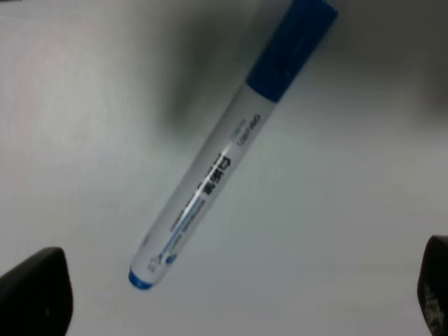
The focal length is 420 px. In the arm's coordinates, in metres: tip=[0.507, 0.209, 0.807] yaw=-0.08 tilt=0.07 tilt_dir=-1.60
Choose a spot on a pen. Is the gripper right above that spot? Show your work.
Pen: pixel (217, 160)
Where the gripper would land: (234, 179)
Offset right in the image ≈ -0.007 m
Offset up in the image ≈ 0.009 m
Image right, in the arm's axes = (cos(yaw), sin(yaw)) = (cos(-0.08), sin(-0.08)) = (0.997, -0.080)
Image up, in the arm's axes = (-sin(yaw), cos(yaw)) = (0.080, 0.997)
Move = offset right * image right + offset up * image up = -0.007 * (0.997, -0.080) + 0.009 * (0.080, 0.997) = (-0.006, 0.010) m
Target = tip + move = (0.507, 0.209) + (-0.006, 0.010) = (0.501, 0.219) m
Length of the move = sqrt((-0.006)^2 + 0.010^2) = 0.012 m
Lined up (within 0.02 m)? 0.012 < 0.02, so yes
